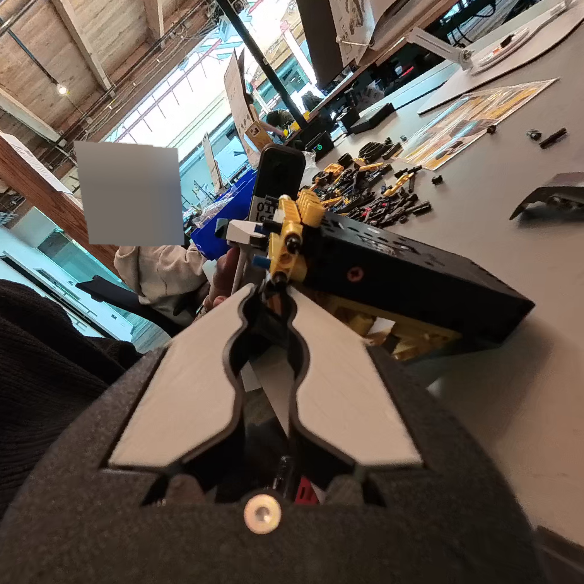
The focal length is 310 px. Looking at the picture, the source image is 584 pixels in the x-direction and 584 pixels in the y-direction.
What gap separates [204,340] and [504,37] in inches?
28.14

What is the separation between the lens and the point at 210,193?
4.837 m

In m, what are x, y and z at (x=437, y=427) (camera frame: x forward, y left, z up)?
(0.072, -0.033, -0.032)

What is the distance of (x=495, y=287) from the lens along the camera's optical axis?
15.2cm

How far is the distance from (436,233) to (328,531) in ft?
0.894

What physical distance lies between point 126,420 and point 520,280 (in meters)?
0.207

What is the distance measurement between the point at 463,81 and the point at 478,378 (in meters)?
0.573

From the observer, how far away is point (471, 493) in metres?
0.059

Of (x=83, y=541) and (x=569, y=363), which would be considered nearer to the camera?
(x=83, y=541)

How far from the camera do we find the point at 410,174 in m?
0.398

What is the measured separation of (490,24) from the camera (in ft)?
10.480

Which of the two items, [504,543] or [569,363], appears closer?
[504,543]

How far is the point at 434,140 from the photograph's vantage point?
453 millimetres

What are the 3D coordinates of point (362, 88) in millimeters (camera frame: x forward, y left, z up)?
(2649, -534, 1575)

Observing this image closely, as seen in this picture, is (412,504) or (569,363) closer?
(412,504)

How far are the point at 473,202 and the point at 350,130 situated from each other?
778 millimetres

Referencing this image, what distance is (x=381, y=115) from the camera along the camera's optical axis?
77.9 centimetres

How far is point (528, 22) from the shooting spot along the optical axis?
53.2 centimetres

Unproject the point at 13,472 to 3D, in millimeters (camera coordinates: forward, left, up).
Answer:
(188, 190, -123)

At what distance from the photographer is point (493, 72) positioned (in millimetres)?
483
